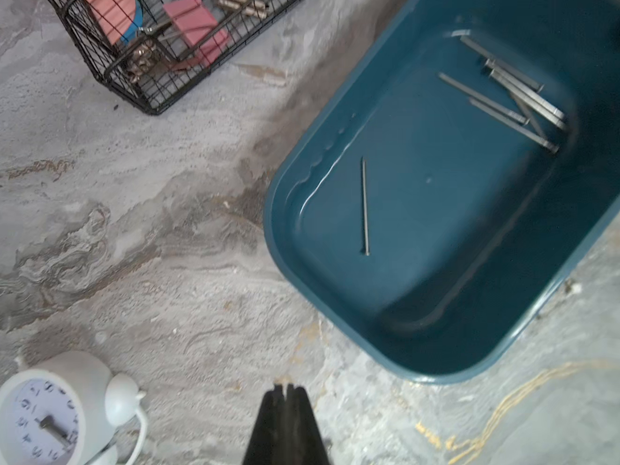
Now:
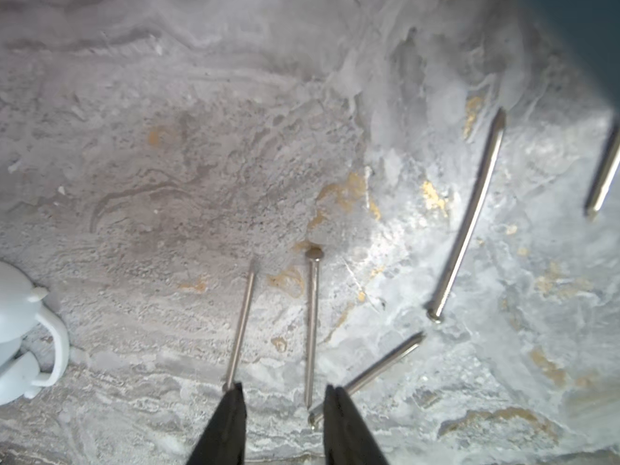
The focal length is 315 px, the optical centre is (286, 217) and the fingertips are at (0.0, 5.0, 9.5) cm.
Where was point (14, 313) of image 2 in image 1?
[127, 405]
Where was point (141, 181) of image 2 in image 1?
[216, 326]
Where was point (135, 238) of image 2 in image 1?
[206, 357]
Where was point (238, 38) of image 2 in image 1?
[267, 268]
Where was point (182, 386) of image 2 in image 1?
out of view
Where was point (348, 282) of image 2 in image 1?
[315, 381]
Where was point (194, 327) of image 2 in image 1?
[229, 416]
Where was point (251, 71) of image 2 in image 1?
[271, 280]
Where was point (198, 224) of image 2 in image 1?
[241, 348]
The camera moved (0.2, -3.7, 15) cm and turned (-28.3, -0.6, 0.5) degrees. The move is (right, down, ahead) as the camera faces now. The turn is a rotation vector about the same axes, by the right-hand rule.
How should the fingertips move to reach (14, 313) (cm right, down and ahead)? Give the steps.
Match in image 1: (127, 405)
Lens distortion: small
Without the rotation = (127, 405) rotated by (28.3, 0.6, -0.5) degrees = (154, 232)
Disparity in x = 154 − 14 = 140 px
Pixels from centre = 154 − 286 = -132 px
Depth = (focal length × move right − pixels from centre × move ahead) / disparity = (315 × 0.2 − (-132) × 15) / 140 = (63 − (-1980)) / 140 = 2043 / 140 = 14.6 cm
Right of the camera ≈ -12.6 cm
Down from the camera ≈ 4.1 cm
From the fingertips = (right, down, depth) − fingertips = (-12.6, 4.1, 14.6) − (0.0, 5.0, 9.5) = (-12.6, -0.9, 5.1) cm
Between the fingers? no
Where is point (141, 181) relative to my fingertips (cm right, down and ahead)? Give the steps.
Match in image 1: (216, 326)
Lens distortion: small
Without the rotation = (216, 326) rotated by (28.3, 0.6, -0.5) degrees = (223, 166)
Disparity in x = 223 − 141 = 82 px
Pixels from centre = 223 − 286 = -63 px
Depth = (focal length × move right − pixels from centre × move ahead) / disparity = (315 × 0.2 − (-63) × 15) / 82 = (63 − (-945)) / 82 = 1008 / 82 = 12.3 cm
Right of the camera = (x − centre x) × depth / focal length = (141 − 286) × 12.3 / 315 = -5.7 cm
Down from the camera = (y − centre y) × depth / focal length = (181 − 217) × 12.3 / 315 = -1.4 cm
From the fingertips = (right, down, depth) − fingertips = (-5.7, -1.4, 12.3) − (0.0, 5.0, 9.5) = (-5.7, -6.4, 2.8) cm
Between the fingers? no
